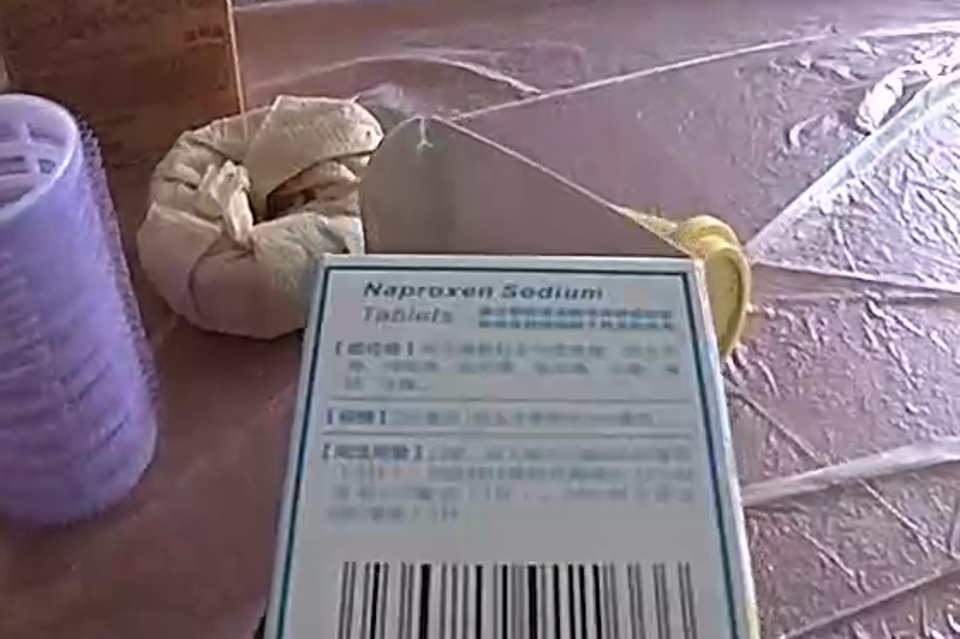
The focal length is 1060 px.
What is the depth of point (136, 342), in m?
0.18
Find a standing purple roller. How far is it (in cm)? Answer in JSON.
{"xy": [18, 320], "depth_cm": 14.6}
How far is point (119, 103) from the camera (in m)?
0.24
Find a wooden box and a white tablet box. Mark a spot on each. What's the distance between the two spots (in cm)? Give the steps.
Wooden box: pixel (121, 11), depth: about 22.2 cm
White tablet box: pixel (507, 612), depth: about 9.3 cm
Offset across the image: about 14.0 cm
Depth offset = 22.2 - 9.3 = 12.9 cm
Total distance = sqrt(offset across the image^2 + depth offset^2) = sqrt(14.0^2 + 12.9^2) = 19.0 cm
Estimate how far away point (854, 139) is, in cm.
27.7
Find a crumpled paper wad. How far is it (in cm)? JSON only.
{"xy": [258, 208], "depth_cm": 21.5}
